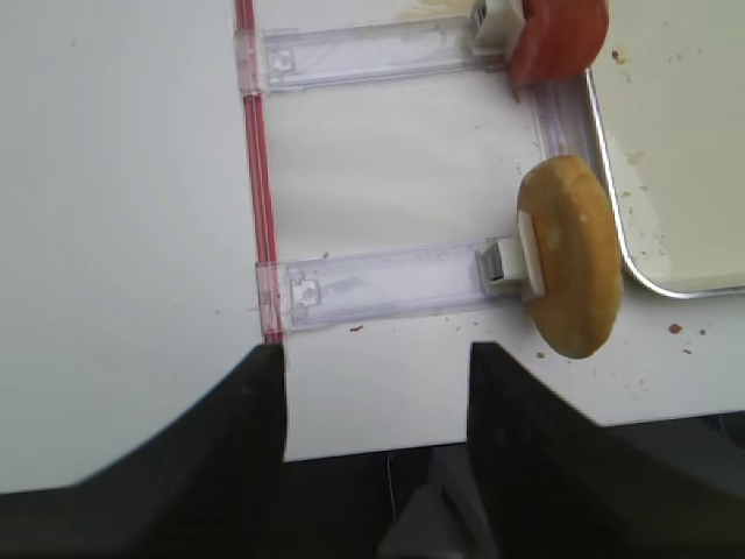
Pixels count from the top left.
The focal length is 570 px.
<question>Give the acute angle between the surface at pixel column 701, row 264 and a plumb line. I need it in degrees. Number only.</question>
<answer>90</answer>
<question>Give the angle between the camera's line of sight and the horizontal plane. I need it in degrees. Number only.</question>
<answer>83</answer>
